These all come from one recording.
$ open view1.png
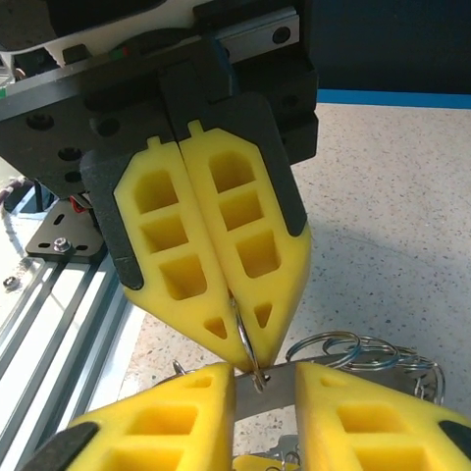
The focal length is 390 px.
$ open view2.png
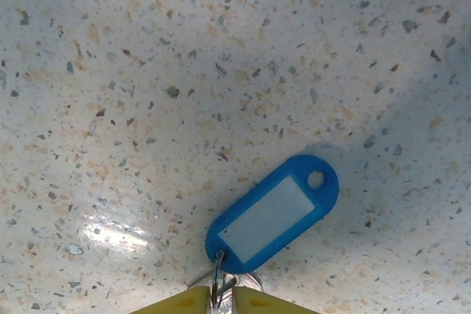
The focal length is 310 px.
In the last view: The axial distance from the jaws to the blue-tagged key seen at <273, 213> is 20 millimetres.
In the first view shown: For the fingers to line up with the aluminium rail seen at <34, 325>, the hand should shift 177 millimetres to the left.
